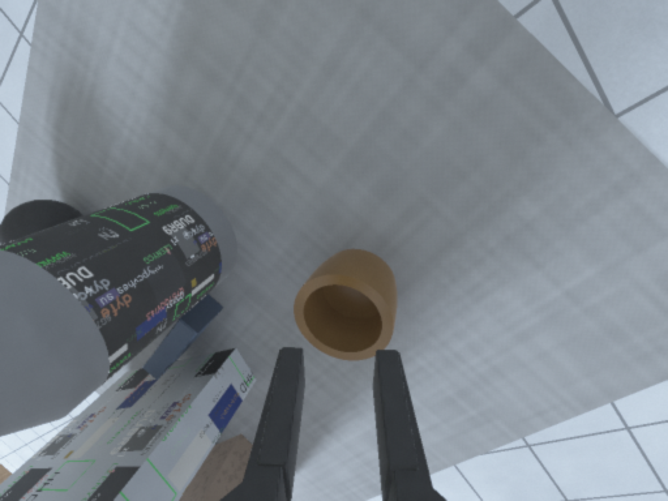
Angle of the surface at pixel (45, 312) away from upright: 0 deg
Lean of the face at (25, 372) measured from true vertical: 32 deg
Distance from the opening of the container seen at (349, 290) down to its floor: 23 mm
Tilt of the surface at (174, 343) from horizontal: 0 deg
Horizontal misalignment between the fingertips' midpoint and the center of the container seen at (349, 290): 6 mm
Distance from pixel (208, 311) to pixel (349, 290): 87 mm
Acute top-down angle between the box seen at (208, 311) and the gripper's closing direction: 50 deg
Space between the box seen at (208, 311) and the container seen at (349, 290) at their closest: 65 mm
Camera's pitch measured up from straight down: 30 deg
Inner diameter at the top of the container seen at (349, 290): 34 mm
